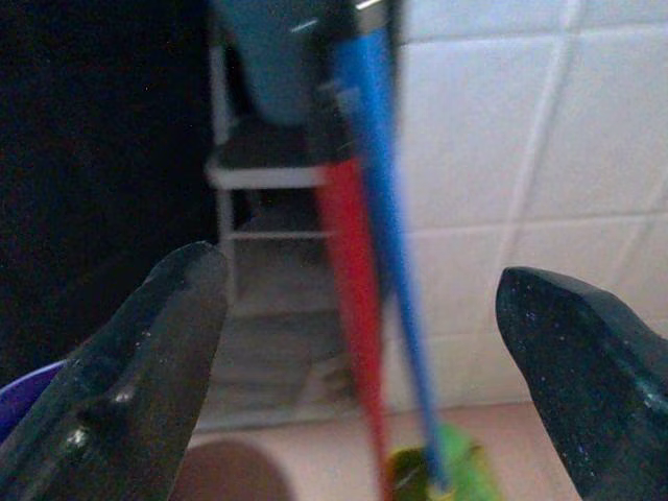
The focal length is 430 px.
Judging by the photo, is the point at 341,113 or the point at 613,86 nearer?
the point at 341,113

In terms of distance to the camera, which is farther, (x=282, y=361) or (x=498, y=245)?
(x=282, y=361)

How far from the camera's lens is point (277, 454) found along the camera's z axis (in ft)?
2.831

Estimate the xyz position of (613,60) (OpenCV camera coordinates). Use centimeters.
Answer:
(29.4, -20.3, 45.9)

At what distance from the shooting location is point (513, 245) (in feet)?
2.065

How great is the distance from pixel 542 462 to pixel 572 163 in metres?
0.634

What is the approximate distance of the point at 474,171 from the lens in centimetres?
54.3

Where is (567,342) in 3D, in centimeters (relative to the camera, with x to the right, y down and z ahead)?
(4.0, 1.7, 7.5)

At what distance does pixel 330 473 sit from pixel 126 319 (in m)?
0.882

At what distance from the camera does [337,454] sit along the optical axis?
862 millimetres

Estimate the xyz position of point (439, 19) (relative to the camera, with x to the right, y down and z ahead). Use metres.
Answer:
(0.100, -0.231, 0.427)

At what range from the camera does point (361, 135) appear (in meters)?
0.238

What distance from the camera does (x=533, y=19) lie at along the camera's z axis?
16.92 inches

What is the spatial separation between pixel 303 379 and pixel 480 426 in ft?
1.310

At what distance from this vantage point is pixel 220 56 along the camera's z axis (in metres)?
1.039

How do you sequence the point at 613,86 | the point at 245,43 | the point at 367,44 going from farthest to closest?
the point at 245,43 → the point at 613,86 → the point at 367,44

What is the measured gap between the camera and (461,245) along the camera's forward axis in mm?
625

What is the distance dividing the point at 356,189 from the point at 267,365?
824 millimetres

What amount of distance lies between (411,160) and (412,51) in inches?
5.05

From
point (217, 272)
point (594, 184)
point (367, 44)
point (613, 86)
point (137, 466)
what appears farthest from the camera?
point (594, 184)

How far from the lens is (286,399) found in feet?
3.087

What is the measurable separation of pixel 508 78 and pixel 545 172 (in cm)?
14.3

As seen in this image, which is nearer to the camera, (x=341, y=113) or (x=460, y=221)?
(x=341, y=113)
